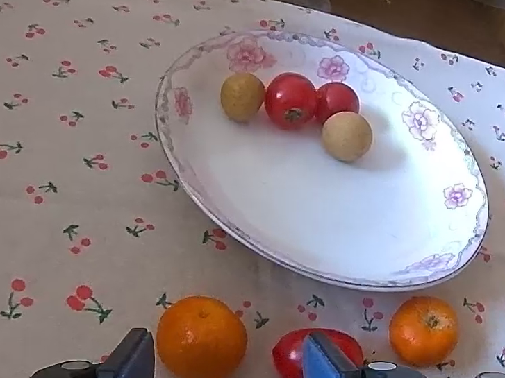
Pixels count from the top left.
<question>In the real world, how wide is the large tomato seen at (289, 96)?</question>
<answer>3.0 centimeters wide.</answer>
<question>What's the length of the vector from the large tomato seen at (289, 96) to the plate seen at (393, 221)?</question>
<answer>About 9.0 centimeters.</answer>
